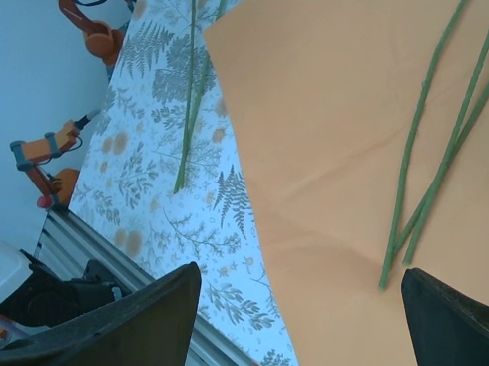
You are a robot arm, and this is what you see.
### How far ahead of your fingertips is the paper near (320,67), counting only the way the gripper faces? (in mm) Just the number.
315

### Tell me if the paper near (320,67) is further right than the fingers.
yes

